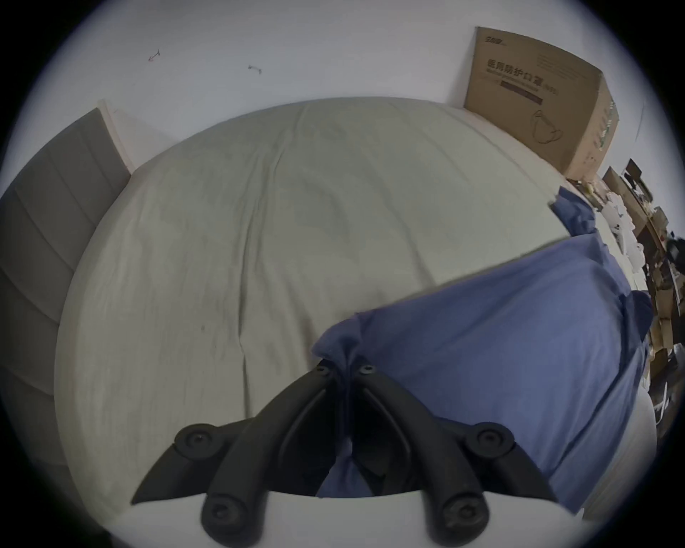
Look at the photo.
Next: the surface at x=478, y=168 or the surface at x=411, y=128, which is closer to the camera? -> the surface at x=478, y=168
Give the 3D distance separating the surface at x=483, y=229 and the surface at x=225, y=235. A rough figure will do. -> roughly 0.27 metres
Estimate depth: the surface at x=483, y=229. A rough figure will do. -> roughly 0.18 metres
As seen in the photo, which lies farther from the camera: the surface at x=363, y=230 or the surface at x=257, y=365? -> the surface at x=363, y=230
